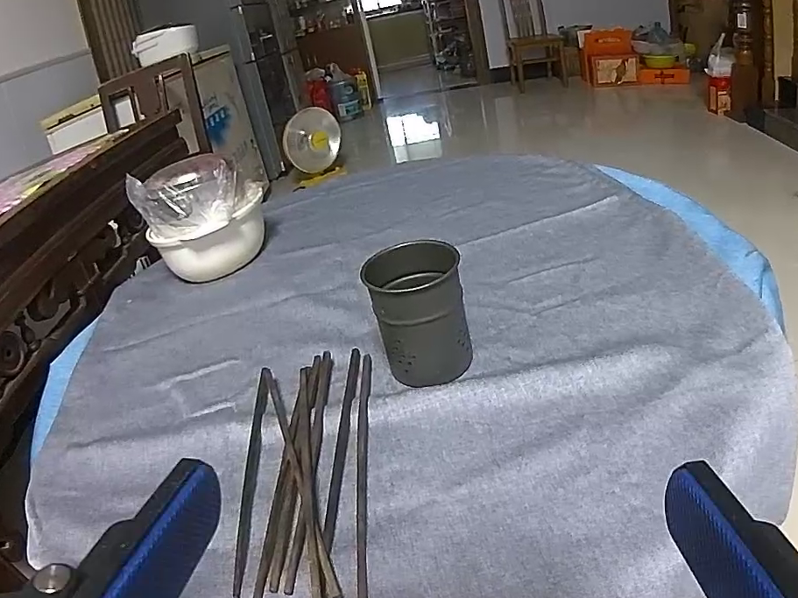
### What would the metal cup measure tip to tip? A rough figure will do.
122 millimeters

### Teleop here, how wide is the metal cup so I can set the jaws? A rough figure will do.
70 millimeters

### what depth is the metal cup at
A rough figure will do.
409 millimeters

